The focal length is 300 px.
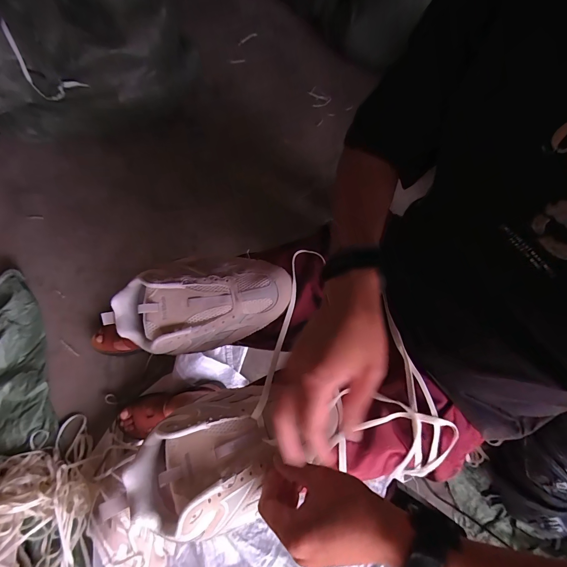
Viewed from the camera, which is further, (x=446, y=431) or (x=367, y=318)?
(x=446, y=431)

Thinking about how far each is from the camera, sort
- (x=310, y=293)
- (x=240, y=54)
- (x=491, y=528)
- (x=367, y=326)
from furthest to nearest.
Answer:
(x=240, y=54), (x=491, y=528), (x=310, y=293), (x=367, y=326)

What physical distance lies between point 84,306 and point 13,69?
0.69 metres

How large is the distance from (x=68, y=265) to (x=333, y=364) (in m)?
1.16

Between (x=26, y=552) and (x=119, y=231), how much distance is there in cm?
92.4

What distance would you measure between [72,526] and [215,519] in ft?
2.19

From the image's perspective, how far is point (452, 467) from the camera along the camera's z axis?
386mm

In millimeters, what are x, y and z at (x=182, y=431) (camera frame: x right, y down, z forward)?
(-107, 158, 320)

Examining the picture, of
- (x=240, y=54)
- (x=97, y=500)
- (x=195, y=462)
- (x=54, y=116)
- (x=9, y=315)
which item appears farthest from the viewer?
(x=240, y=54)

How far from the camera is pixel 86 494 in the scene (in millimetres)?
707

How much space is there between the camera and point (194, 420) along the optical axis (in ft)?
1.10

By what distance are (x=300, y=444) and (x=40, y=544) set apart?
84.8 cm

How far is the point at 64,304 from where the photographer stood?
3.029ft

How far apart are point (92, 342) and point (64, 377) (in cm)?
12.4

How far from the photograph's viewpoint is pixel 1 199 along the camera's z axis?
3.478 feet

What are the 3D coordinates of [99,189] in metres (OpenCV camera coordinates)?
(-0.657, -0.336, 1.074)

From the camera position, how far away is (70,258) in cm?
107.1

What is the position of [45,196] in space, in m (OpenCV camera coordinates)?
(-0.828, -0.302, 1.046)

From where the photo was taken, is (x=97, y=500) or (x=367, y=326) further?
(x=97, y=500)

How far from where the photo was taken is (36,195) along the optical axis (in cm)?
104.7

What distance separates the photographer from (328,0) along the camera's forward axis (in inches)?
41.11

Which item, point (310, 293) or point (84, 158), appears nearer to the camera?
point (310, 293)

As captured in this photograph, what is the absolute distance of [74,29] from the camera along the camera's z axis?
843mm
